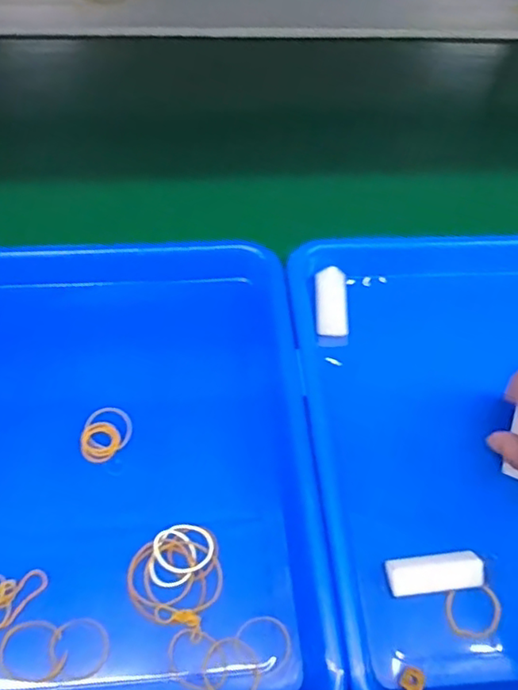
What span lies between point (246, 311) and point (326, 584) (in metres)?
0.20

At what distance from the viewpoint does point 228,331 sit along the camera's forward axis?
430 mm

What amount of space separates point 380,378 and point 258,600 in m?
0.19

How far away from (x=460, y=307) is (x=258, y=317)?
0.17 meters

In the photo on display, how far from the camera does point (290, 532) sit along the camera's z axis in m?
0.36

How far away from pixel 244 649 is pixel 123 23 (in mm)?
711

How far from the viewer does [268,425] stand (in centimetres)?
39.5

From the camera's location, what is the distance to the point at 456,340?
47.5 centimetres

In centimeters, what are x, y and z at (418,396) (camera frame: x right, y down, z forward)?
(11.8, 3.9, 45.0)

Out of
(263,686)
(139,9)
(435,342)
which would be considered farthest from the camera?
(139,9)

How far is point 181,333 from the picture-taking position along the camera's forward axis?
429 millimetres

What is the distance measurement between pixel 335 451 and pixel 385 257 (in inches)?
6.81

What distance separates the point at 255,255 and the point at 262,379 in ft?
0.31

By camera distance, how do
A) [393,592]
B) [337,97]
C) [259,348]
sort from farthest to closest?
1. [337,97]
2. [259,348]
3. [393,592]

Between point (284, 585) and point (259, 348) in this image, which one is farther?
point (259, 348)

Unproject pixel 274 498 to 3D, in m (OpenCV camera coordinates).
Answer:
(0.010, 0.098, 0.374)

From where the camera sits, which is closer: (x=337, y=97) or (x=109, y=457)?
(x=109, y=457)

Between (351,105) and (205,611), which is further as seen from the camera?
(351,105)

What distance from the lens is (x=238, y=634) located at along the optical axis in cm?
33.2

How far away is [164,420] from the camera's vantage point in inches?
15.73

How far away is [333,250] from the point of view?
47.2cm

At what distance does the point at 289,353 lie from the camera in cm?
41.9

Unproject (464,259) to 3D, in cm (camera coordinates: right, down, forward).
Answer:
(16.3, -6.7, 49.1)
